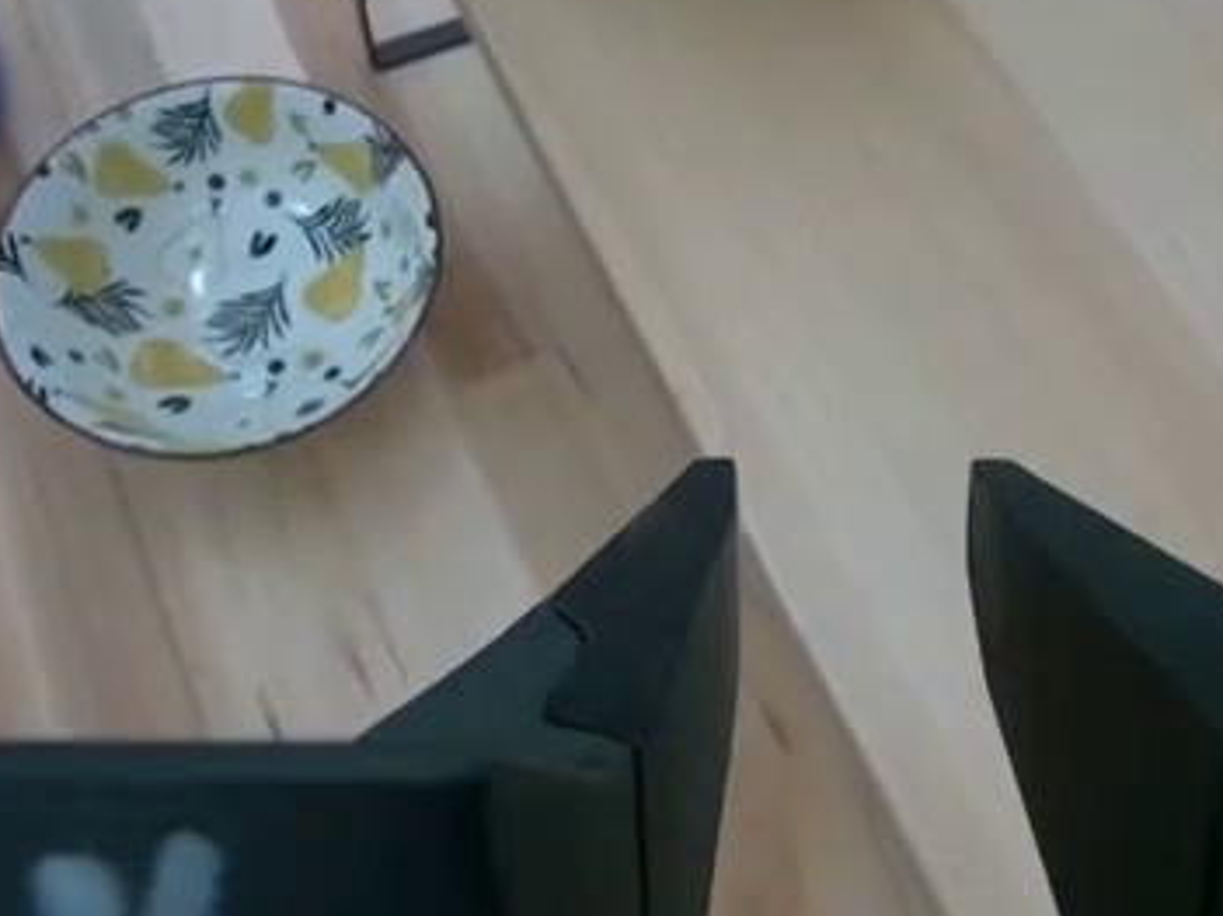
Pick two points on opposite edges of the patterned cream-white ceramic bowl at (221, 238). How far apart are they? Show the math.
Actual size ≈ 11.1 cm
Opposite edges: (216, 81), (216, 454)
Size in pixels = 454 − 81 = 373 px
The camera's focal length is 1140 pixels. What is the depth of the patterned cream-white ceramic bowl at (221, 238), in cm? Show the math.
Distance from the camera = focal length × actual size ÷ size in pixels = 1140 × 11.1 ÷ 373 = 33.9 cm
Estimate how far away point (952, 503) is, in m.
0.213
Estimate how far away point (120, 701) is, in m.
0.311
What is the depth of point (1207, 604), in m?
0.074
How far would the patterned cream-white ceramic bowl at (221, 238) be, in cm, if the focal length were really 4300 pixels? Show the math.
Distance from the camera = focal length × actual size ÷ size in pixels = 4300 × 11.1 ÷ 373 = 128.0 cm
